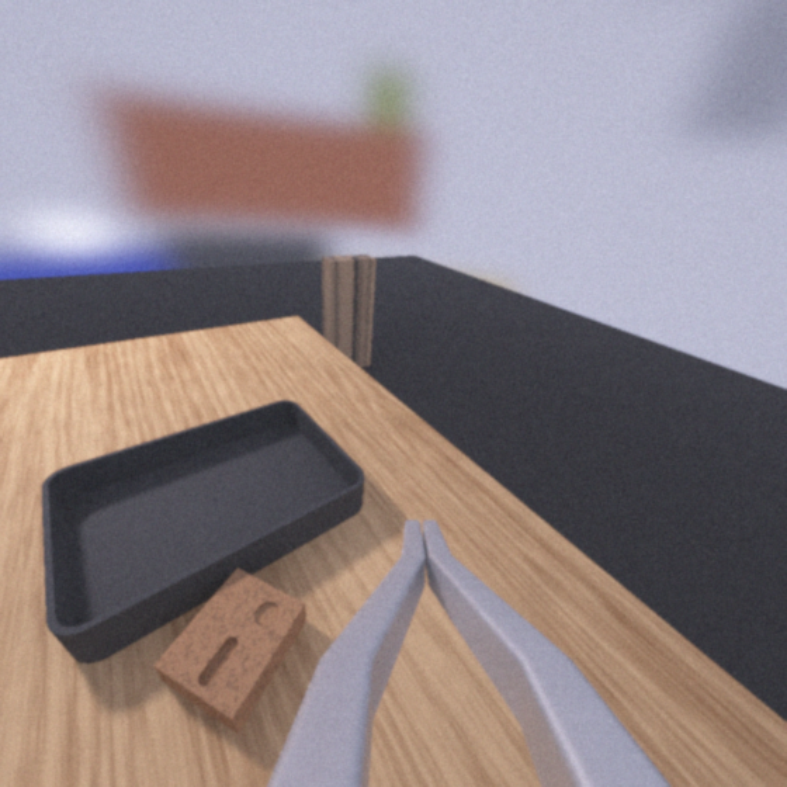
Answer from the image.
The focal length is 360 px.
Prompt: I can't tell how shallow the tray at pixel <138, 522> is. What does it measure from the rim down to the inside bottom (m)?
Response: 0.046 meters

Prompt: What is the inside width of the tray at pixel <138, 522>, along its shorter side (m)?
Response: 0.217 meters

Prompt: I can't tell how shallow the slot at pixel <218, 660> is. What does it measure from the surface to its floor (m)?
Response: 0.007 meters

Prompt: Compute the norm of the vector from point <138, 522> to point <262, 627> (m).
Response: 0.225 meters

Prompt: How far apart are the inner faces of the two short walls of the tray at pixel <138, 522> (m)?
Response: 0.304 meters

